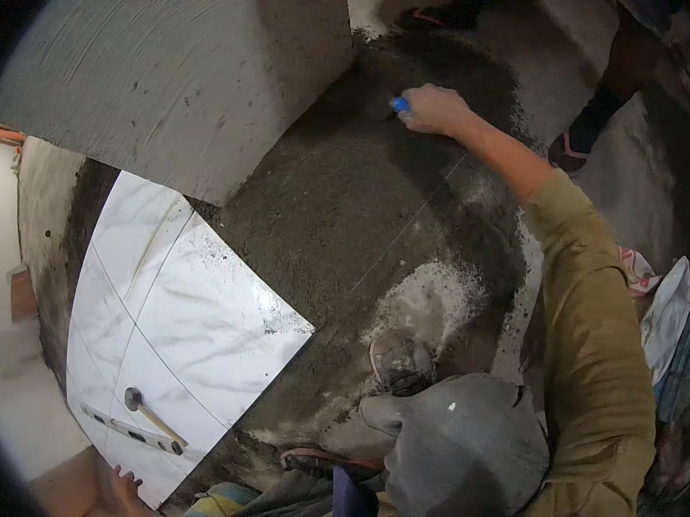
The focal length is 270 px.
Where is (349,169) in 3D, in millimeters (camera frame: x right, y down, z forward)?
(8, -184, 533)

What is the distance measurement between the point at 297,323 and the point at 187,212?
0.385 meters

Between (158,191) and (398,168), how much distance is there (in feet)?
1.998

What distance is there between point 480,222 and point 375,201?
0.226 meters

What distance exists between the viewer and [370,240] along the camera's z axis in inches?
20.63

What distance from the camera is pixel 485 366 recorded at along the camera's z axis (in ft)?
1.649

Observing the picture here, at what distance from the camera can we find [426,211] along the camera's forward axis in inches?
20.12

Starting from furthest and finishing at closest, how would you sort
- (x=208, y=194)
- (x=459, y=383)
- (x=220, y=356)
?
(x=220, y=356), (x=208, y=194), (x=459, y=383)

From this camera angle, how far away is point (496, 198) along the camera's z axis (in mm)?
498

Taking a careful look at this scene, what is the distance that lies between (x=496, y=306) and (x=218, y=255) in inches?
24.52

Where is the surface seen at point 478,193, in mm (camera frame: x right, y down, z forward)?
(282, -140, 504)

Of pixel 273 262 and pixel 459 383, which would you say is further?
pixel 273 262

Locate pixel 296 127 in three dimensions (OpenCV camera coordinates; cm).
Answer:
(-11.5, -30.0, 55.2)

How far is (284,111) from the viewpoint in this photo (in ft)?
1.635

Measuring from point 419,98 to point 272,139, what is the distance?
0.337m

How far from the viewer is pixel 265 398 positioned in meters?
0.546

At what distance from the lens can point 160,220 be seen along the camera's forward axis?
22.80 inches

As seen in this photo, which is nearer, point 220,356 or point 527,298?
point 527,298

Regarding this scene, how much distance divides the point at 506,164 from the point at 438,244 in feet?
0.859

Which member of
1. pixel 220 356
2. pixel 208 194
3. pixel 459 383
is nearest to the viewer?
pixel 459 383

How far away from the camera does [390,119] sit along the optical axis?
20.74 inches

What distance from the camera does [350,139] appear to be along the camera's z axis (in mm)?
535

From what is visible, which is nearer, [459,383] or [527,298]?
[459,383]
